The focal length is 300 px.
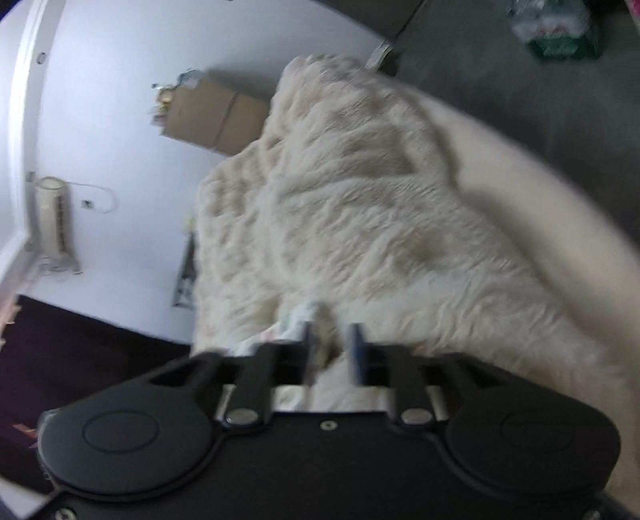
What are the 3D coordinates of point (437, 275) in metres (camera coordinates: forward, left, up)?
(0.161, -0.060, -0.008)

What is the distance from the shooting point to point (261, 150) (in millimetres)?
632

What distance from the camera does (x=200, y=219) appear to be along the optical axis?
2.129 feet

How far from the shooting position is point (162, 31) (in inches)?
48.96

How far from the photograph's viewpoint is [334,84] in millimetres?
448

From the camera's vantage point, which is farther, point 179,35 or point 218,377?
point 179,35

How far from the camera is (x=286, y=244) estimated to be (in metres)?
0.301

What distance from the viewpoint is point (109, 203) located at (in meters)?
2.012

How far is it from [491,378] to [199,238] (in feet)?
2.228

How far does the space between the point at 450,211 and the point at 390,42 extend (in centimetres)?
195.8

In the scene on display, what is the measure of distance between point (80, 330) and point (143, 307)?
0.749 m

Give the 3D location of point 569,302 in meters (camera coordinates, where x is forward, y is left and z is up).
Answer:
(0.146, -0.156, -0.027)

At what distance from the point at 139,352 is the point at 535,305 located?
269.9 centimetres

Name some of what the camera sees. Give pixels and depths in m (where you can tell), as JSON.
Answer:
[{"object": "cardboard box", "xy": [212, 116], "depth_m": 1.416}, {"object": "blanket", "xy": [360, 200], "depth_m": 0.240}, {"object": "pale tower fan", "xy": [54, 216]}, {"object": "garment", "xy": [296, 320]}]

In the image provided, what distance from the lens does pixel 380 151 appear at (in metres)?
0.310

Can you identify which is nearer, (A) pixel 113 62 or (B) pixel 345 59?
(B) pixel 345 59

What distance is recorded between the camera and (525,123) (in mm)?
671

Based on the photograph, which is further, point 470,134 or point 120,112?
point 120,112
